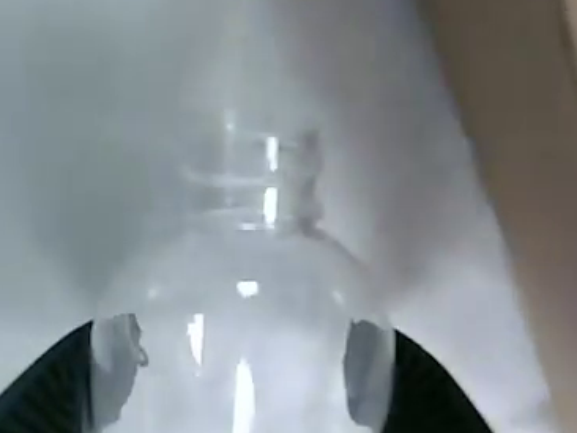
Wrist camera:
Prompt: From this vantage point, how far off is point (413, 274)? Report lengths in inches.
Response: 5.0 inches

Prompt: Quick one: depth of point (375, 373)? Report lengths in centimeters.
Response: 11.8 centimeters

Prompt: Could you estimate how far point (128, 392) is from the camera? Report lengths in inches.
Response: 4.7 inches

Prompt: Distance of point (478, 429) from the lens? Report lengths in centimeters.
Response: 10.3 centimeters

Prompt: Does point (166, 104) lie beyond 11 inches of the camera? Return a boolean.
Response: false

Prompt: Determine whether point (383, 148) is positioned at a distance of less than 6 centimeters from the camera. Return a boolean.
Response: false

